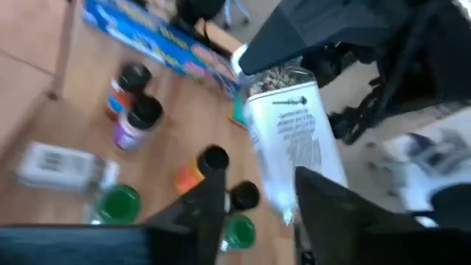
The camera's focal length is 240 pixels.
Operator: Estimate the vertical offset, in the end effector's frame, from the end-effector axis to the green-lidded jar at pixel (239, 229).
Robot: down by 17.3 cm
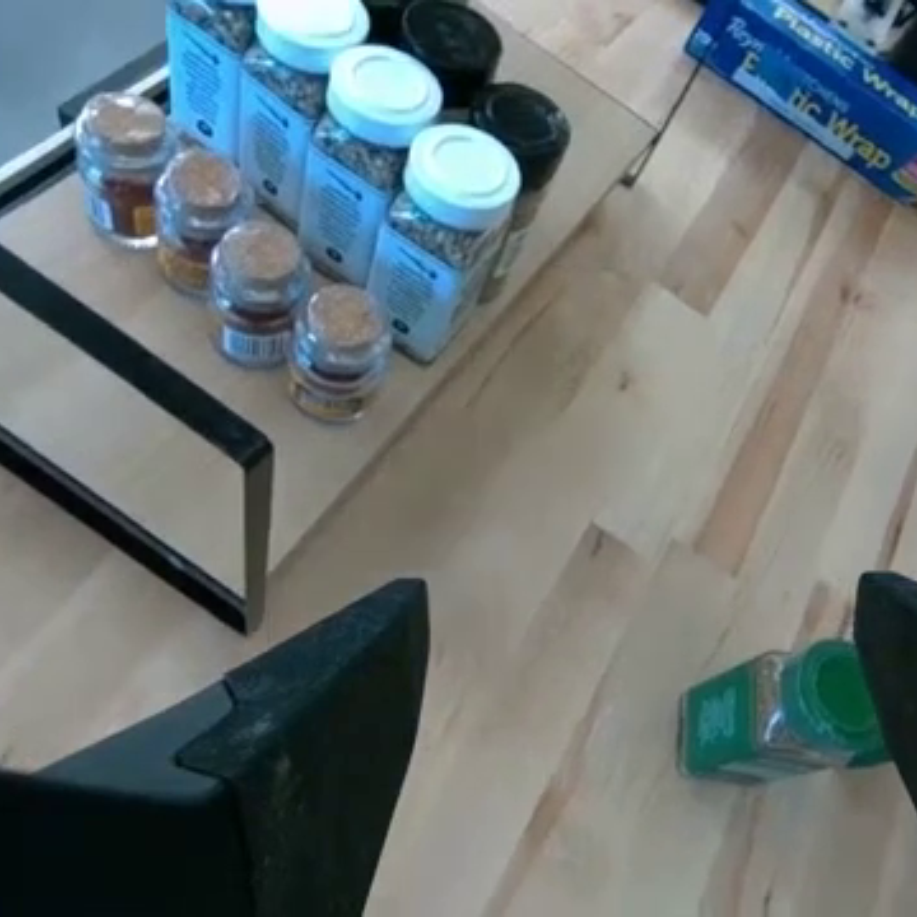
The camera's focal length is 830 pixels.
Operator: Estimate the vertical offset, in the end effector's frame, from the end-effector axis to the green-topped jar at pixel (783, 722).
Robot: down by 15.4 cm
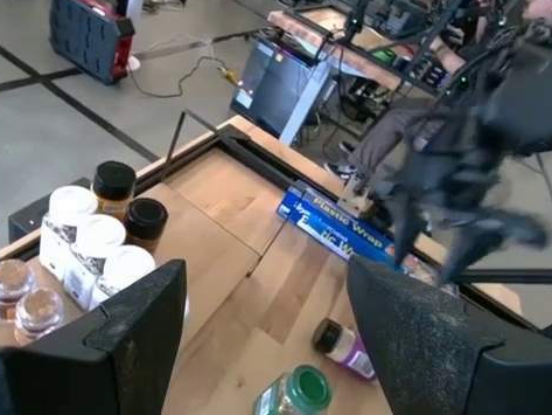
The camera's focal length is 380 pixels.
Operator: Estimate the vertical offset, in the end effector's frame, from the end-effector axis to the green-lidded jar at pixel (298, 395).
Robot: down by 24.0 cm
